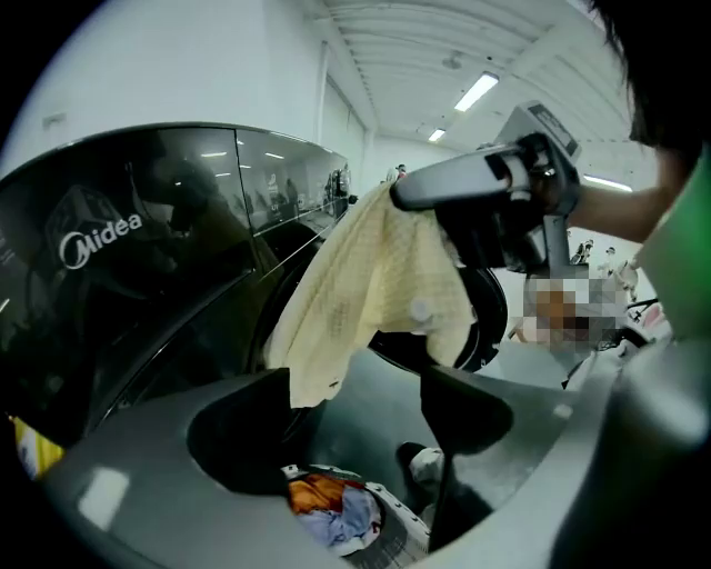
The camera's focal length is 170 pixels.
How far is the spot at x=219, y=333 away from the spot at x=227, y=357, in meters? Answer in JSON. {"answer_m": 0.03}
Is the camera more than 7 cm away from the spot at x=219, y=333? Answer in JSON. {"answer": true}
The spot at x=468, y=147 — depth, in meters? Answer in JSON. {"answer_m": 3.49}
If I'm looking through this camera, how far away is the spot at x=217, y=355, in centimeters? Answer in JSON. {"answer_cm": 11}
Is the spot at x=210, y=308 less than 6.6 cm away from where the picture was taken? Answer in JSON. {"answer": false}
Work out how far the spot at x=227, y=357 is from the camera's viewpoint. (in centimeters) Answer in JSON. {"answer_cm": 12}
